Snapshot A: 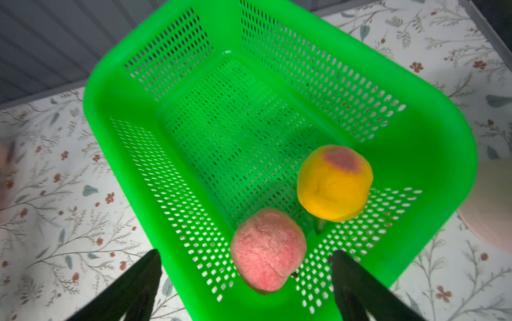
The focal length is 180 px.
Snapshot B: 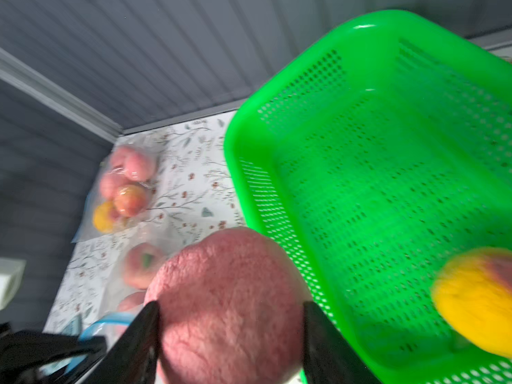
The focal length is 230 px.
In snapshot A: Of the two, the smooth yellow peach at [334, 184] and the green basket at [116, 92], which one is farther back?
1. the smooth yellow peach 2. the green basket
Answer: 2. the green basket
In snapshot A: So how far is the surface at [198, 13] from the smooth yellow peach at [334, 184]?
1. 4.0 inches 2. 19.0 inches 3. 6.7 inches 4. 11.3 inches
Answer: 4. 11.3 inches
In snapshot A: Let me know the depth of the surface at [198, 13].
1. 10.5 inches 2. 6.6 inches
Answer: 1. 10.5 inches
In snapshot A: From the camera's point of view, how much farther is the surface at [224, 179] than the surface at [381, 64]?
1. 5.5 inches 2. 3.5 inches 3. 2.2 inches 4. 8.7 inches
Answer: 2. 3.5 inches
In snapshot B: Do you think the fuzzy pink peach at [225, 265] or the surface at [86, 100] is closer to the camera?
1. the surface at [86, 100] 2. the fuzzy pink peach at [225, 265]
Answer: 2. the fuzzy pink peach at [225, 265]
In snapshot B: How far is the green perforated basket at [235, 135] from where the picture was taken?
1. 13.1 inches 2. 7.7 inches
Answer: 1. 13.1 inches
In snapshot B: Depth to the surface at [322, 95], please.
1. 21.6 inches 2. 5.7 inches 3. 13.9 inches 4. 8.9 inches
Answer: 3. 13.9 inches
